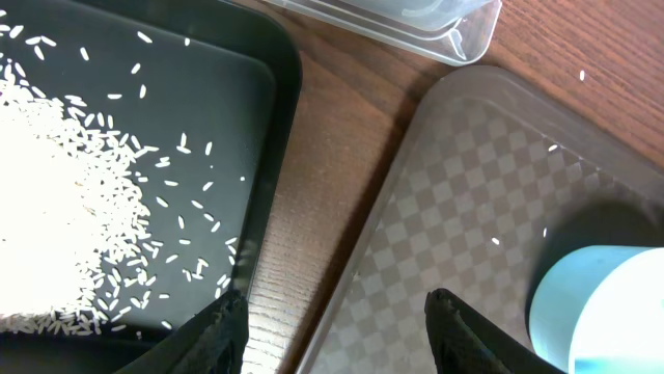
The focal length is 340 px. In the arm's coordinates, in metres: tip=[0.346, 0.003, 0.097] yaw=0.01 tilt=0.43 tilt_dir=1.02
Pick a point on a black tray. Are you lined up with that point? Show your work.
Black tray: pixel (222, 81)
Spot straight below the gripper: (290, 228)
Error right in the picture ≈ -0.036 m
Error up in the picture ≈ 0.081 m
Picture right, in the arm's axes = (cos(yaw), sin(yaw)) = (cos(0.01), sin(0.01)) = (1.000, 0.010)
Picture up, in the arm's axes = (-sin(yaw), cos(yaw)) = (-0.010, 1.000)
Move = error right * picture right + error up * picture up = -0.036 * (1.000, 0.010) + 0.081 * (-0.010, 1.000) = (-0.037, 0.081) m
New position = tip + move = (0.346, 0.003) + (-0.037, 0.081) = (0.309, 0.084) m
Distance to move = sqrt((-0.037)^2 + 0.081^2) = 0.089 m
Lined up (within 0.02 m)? 0.089 >= 0.02, so no
